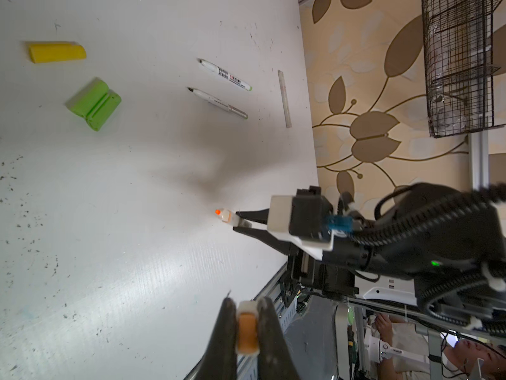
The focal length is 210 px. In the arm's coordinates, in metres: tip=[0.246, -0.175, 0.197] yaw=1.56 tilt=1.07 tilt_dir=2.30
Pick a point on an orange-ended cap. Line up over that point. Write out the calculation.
Orange-ended cap: at (247, 319)
Where the gripper would land: (88, 268)
Error right in the image ~ -0.012 m (measured in the arm's xy plane; from this camera angle, the point appears right of the landing spot)
Error up in the image ~ 0.003 m
Image right, in the arm's axes = (cos(yaw), sin(yaw)) = (cos(1.56), sin(1.56)) = (0.011, 1.000)
Image up, in the arm's axes = (-sin(yaw), cos(yaw)) = (-1.000, 0.011)
Move = error right * image right + error up * image up = -0.012 * (0.011, 1.000) + 0.003 * (-1.000, 0.011) = (-0.003, -0.012) m
New position = tip + move = (0.246, -0.175) + (-0.003, -0.012) = (0.243, -0.187) m
Length of the move = sqrt((-0.003)**2 + (-0.012)**2) = 0.012 m
Lined up to begin with (within 0.02 m)? 0.012 < 0.02, so yes
